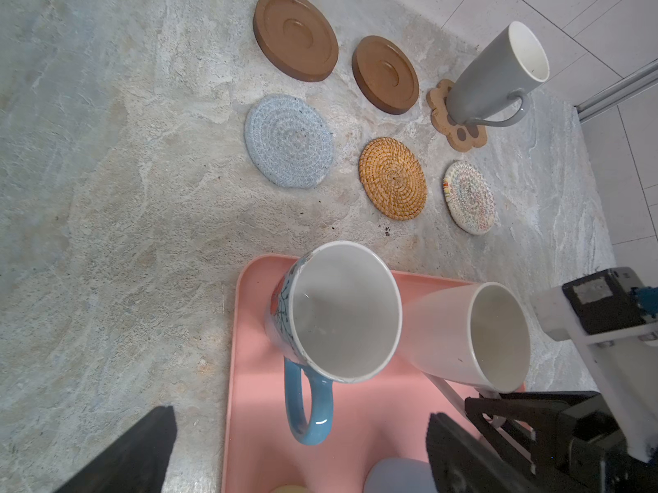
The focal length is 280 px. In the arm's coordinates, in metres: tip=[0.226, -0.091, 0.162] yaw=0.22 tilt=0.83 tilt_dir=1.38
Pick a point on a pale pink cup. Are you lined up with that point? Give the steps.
Pale pink cup: at (467, 337)
Going straight down, the gripper lands at: (224, 378)
Gap right in the image ≈ 0.160 m
Gap up in the image ≈ 0.028 m
Image right, in the arm's axes = (cos(yaw), sin(yaw)) = (cos(0.22), sin(0.22)) = (0.976, 0.218)
Image up, in the arm's axes = (-sin(yaw), cos(yaw)) = (-0.218, 0.976)
Move = gap right * image right + gap up * image up = 0.160 * (0.976, 0.218) + 0.028 * (-0.218, 0.976) = (0.150, 0.062) m
Goal = tip + move = (0.226, -0.091) + (0.150, 0.062) = (0.376, -0.029) m
Distance to move = sqrt(0.150^2 + 0.062^2) = 0.162 m
Lined up (within 0.02 m)? 0.162 >= 0.02, so no
